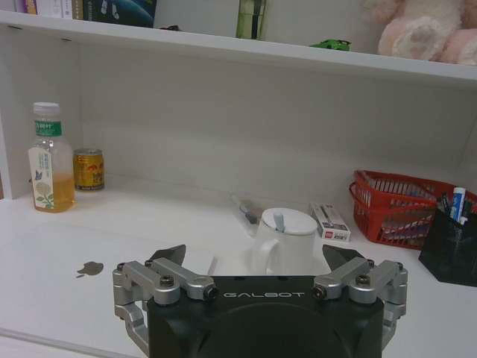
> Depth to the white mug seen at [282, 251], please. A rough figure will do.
42 centimeters.
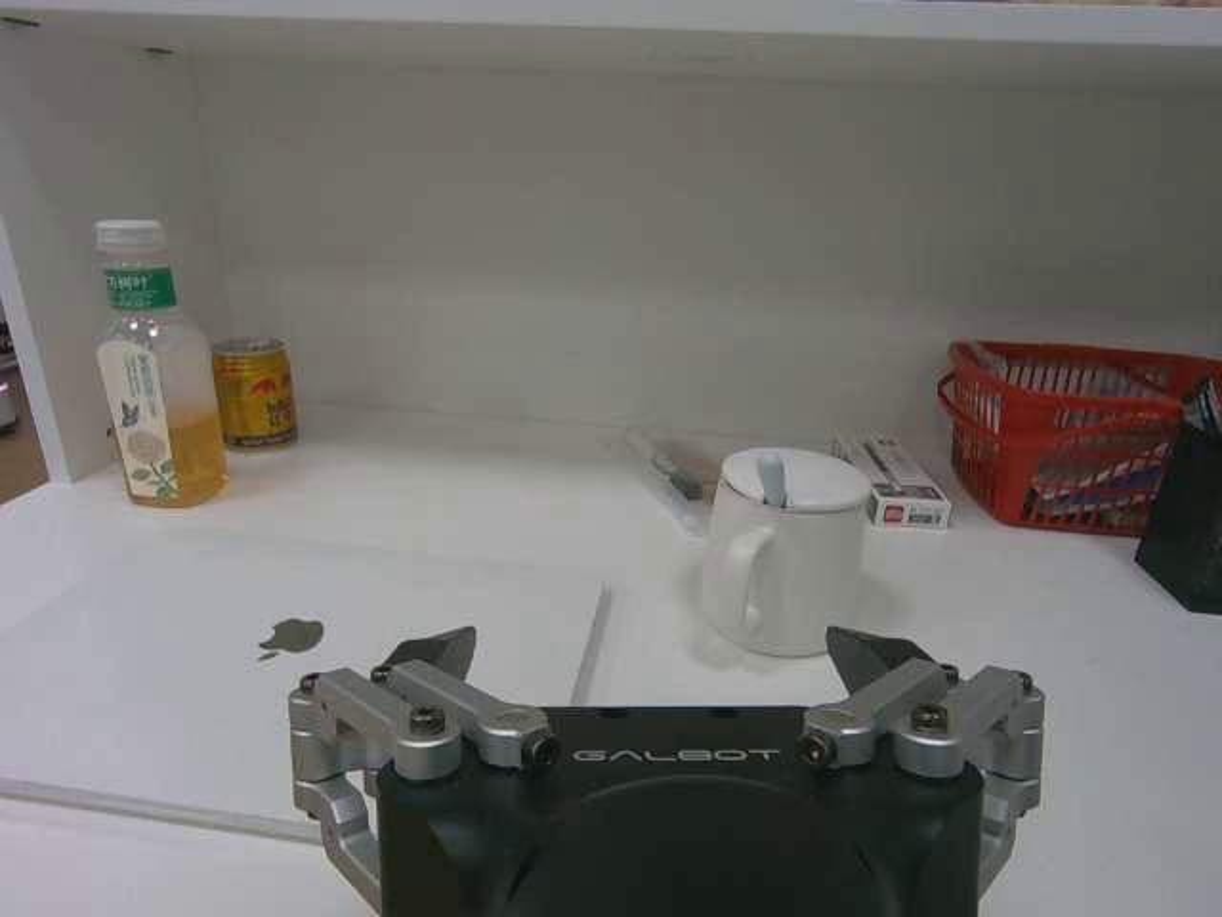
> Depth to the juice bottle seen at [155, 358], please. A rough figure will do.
52 centimeters.
